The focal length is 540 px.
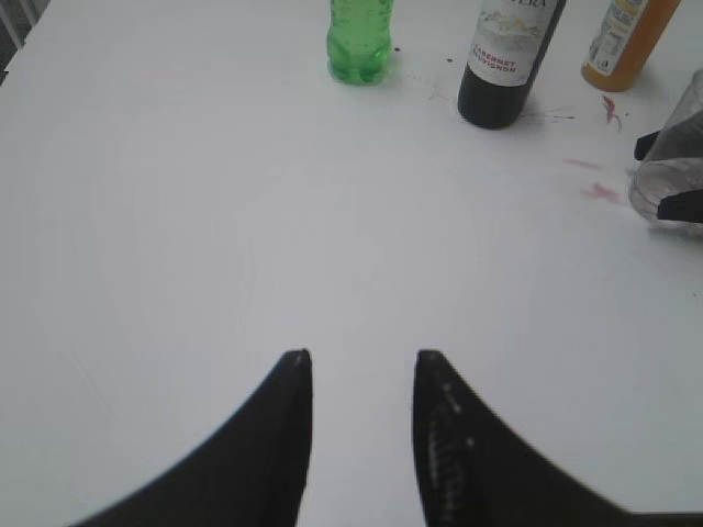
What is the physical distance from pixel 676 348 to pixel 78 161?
424mm

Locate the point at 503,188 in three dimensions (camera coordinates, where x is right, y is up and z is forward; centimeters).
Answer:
(11.3, 4.5, 41.1)

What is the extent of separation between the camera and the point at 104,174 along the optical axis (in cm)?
39.5

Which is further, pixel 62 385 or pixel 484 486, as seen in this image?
pixel 62 385

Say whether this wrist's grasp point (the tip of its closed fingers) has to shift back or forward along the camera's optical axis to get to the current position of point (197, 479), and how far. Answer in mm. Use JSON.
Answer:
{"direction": "back", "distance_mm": 49}

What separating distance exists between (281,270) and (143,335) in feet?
0.30

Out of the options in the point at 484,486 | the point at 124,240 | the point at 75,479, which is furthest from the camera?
the point at 124,240

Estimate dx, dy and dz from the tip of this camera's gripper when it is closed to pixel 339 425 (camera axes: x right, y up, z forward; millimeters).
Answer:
(-10, -62, 168)

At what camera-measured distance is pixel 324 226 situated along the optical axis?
1.233ft

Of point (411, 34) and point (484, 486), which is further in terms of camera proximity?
point (411, 34)

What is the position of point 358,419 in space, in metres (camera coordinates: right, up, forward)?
(0.002, -0.093, 0.291)

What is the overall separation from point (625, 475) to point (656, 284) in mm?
137

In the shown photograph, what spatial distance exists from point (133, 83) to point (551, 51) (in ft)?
1.29

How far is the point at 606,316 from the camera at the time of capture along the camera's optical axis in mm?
343

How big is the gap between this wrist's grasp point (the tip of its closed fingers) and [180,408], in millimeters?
201

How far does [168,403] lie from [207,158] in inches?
7.68

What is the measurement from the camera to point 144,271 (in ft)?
1.12

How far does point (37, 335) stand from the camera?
1.019ft

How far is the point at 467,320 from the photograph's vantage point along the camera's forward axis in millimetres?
335

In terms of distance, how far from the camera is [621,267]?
0.37 metres

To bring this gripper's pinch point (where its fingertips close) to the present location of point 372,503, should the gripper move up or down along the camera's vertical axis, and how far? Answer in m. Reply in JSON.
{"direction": "down", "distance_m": 0.093}

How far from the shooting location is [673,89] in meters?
0.51

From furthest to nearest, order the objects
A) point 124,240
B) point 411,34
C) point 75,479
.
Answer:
1. point 411,34
2. point 124,240
3. point 75,479

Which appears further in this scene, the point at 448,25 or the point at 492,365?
the point at 448,25

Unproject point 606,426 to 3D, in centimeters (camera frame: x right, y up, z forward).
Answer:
(13.8, -9.8, 29.8)

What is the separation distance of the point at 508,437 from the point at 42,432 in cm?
27.5

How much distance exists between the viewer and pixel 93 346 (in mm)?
308
